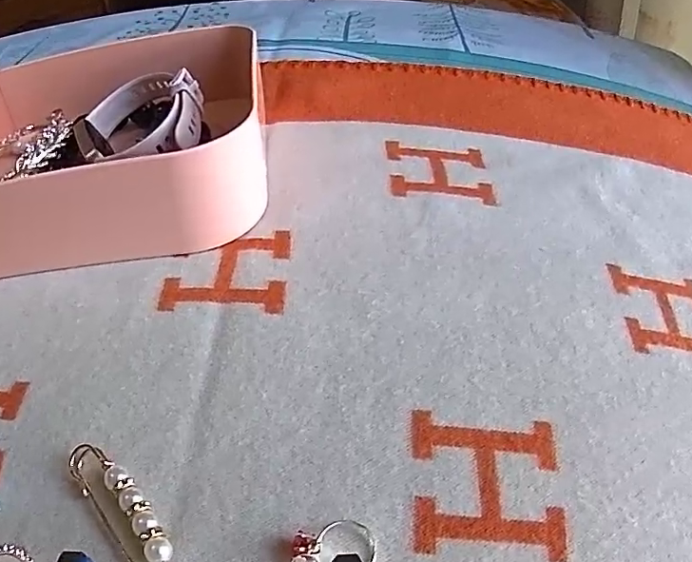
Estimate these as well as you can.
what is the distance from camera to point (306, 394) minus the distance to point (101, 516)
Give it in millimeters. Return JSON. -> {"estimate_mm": 32}
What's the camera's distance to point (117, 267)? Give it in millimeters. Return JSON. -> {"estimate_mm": 219}
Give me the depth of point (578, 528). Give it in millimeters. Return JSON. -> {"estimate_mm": 149}
